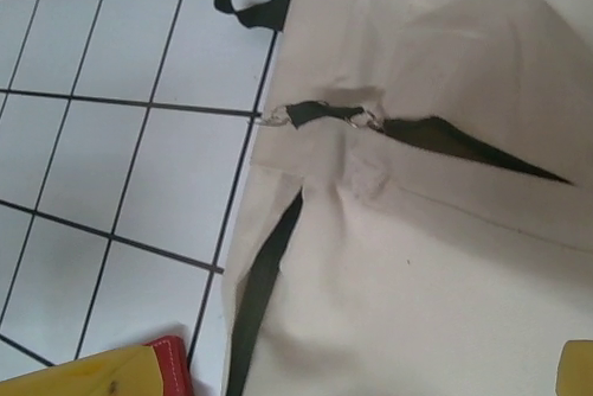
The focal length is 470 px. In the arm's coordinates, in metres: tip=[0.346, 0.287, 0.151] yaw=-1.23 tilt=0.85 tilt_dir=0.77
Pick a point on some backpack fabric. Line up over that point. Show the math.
Backpack fabric: at (502, 298)
Going straight down, the gripper lands at: (474, 350)
Offset right in the picture ~ 0.014 m
Offset up in the picture ~ 0.019 m
Picture right, in the arm's axes = (cos(yaw), sin(yaw)) = (cos(-1.23), sin(-1.23)) = (0.334, -0.942)
Picture up, in the arm's axes = (-sin(yaw), cos(yaw)) = (0.942, 0.334)
Move = offset right * picture right + offset up * picture up = 0.014 * (0.334, -0.942) + 0.019 * (0.942, 0.334) = (0.023, -0.007) m
New position = tip + move = (0.346, 0.287) + (0.023, -0.007) = (0.369, 0.280) m
Distance to move = sqrt(0.023**2 + (-0.007)**2) = 0.024 m
Already lined up (within 0.02 m)? 0.024 >= 0.02, so no
